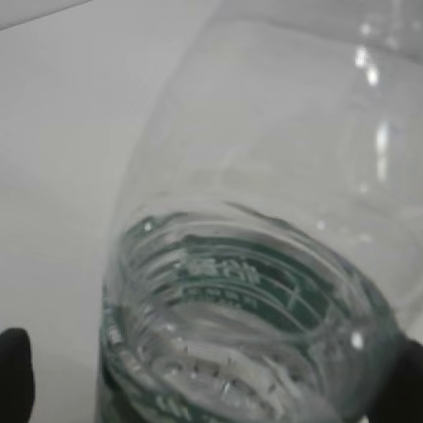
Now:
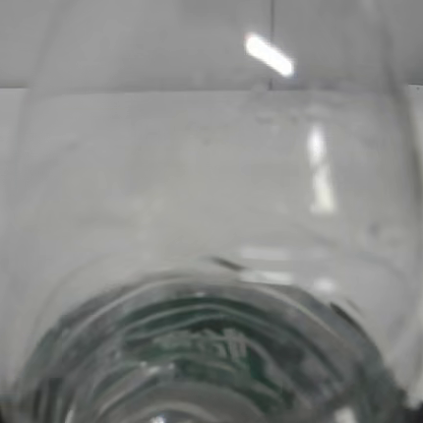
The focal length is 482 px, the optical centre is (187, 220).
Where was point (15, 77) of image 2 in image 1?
out of view
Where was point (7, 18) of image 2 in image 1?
out of view
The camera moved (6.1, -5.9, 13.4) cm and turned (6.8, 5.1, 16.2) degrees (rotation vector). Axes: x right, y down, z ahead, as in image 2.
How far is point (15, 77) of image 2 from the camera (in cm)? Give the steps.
Match in image 1: out of view, so can't triangulate
Depth ~ 68.3 cm
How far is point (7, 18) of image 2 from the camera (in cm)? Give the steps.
Match in image 1: out of view, so can't triangulate
Depth ~ 65.0 cm
